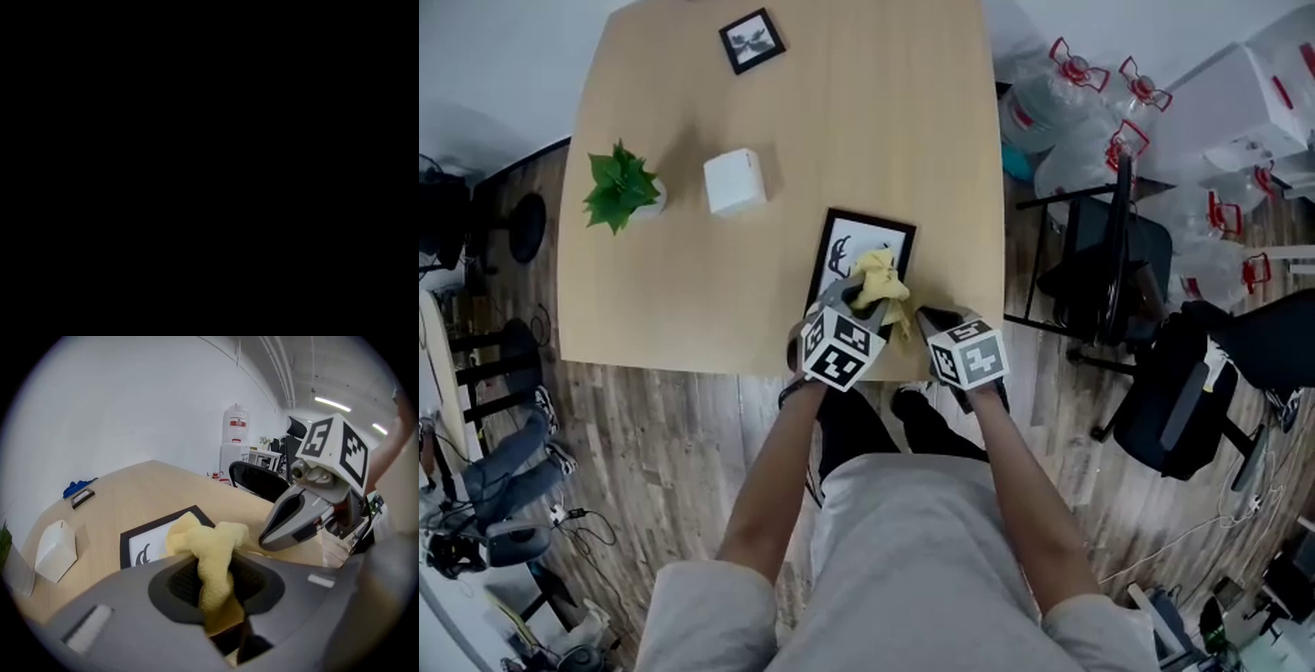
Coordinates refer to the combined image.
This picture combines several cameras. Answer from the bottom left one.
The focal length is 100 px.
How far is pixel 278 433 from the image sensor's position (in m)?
2.711

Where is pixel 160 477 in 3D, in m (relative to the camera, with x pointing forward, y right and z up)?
(0.365, -0.201, 0.098)

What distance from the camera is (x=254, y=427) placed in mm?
1598

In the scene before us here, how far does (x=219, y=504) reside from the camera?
0.228 m

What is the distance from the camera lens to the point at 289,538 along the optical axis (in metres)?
0.096

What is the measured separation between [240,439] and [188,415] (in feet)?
2.195

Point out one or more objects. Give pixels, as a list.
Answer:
- cloth (208, 552)

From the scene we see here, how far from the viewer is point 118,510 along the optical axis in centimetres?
19.8

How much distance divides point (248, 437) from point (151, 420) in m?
1.107

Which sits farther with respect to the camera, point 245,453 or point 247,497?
point 245,453

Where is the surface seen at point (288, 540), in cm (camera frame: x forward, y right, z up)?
(9.9, 9.6, -4.6)

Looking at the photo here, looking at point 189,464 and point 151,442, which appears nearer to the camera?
point 151,442

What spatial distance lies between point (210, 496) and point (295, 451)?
0.950 meters

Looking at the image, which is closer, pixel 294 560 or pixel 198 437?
pixel 294 560

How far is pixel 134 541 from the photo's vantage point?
0.421 feet

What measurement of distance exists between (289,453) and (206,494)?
33.54 inches

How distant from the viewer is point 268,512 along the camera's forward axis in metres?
0.207

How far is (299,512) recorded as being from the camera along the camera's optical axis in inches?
3.77
